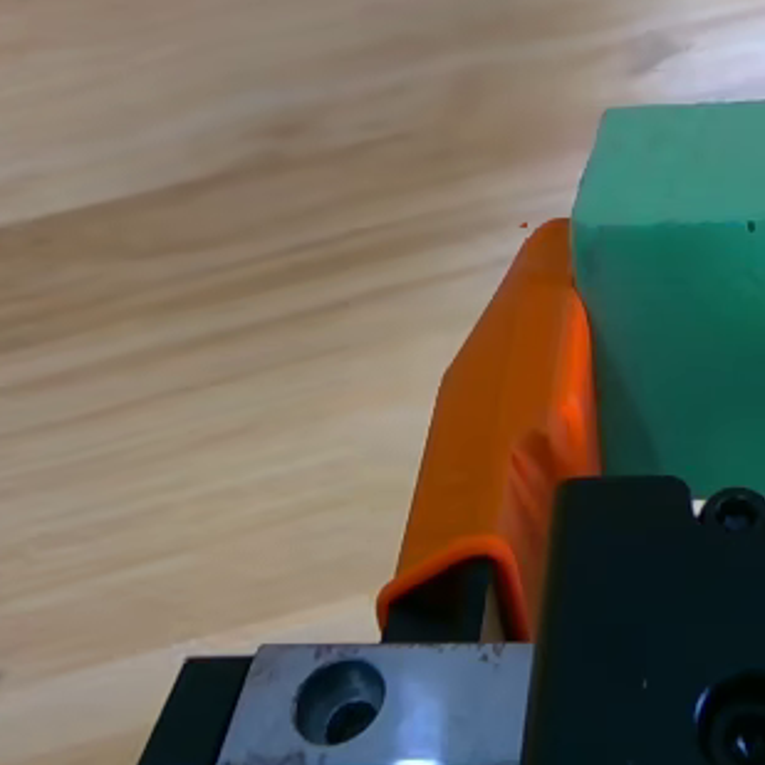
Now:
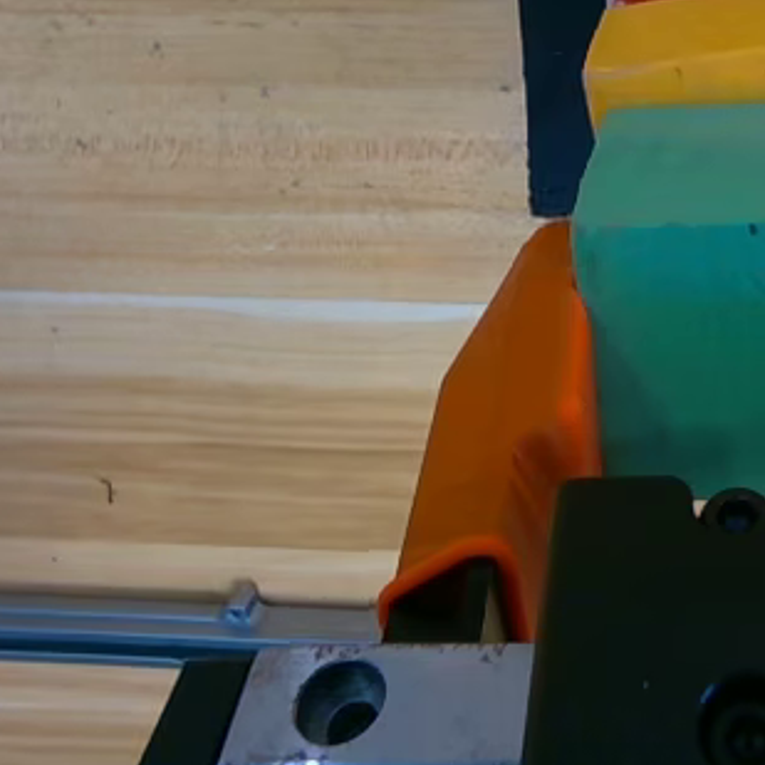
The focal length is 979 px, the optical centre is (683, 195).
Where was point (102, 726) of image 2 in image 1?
out of view
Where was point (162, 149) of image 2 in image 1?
hidden
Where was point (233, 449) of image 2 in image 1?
hidden
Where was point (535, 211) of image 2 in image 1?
out of view
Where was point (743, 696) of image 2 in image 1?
on the gripper
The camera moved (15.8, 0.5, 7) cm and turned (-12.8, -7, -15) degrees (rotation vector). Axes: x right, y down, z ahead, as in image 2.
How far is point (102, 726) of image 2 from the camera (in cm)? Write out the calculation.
Same point in image 1: out of view, so can't triangulate
Estimated depth ≈ 34.6 cm
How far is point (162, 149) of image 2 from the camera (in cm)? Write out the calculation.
Same point in image 1: hidden, so can't triangulate
Estimated depth ≈ 24.3 cm
